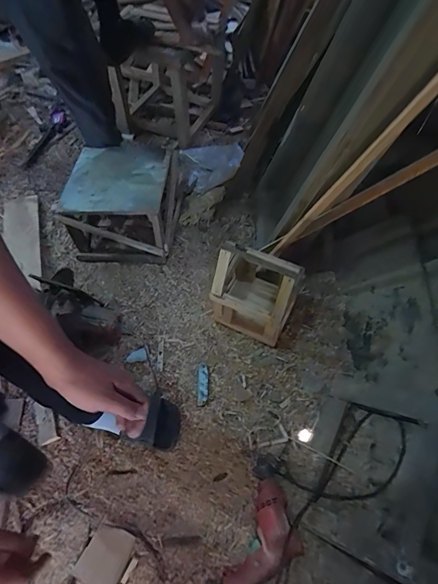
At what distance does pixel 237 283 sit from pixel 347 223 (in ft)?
1.775

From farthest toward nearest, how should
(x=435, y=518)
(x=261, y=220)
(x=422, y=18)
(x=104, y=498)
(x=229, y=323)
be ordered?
(x=261, y=220) → (x=229, y=323) → (x=104, y=498) → (x=435, y=518) → (x=422, y=18)

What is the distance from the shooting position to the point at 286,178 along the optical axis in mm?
1550

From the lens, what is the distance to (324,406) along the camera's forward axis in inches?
38.07

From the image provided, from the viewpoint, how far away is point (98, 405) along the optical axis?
17.53 inches

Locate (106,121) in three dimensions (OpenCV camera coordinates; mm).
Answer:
(-359, -543, 1192)

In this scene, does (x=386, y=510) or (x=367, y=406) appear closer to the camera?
(x=386, y=510)

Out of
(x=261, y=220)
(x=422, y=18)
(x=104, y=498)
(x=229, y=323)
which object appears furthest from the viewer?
(x=261, y=220)

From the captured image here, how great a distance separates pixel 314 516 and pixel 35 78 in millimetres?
2241

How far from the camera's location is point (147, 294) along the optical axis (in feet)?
3.903

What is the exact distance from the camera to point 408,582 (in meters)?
0.674

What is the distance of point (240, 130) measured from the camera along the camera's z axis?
173.1 cm

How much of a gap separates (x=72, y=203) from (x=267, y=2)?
5.753 feet

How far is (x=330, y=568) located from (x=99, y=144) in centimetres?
131.9

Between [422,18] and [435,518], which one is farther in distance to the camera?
[435,518]

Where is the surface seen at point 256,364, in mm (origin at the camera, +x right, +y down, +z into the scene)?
(106, 206, 1061)

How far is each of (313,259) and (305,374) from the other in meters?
0.419

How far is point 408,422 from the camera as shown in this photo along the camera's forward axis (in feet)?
2.809

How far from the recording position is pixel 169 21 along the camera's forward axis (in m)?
1.385

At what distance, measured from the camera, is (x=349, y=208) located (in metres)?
0.957

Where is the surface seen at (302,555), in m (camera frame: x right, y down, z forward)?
(0.175, 0.550, 0.779)

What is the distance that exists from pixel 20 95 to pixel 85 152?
1007 mm

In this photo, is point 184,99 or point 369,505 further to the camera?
point 184,99
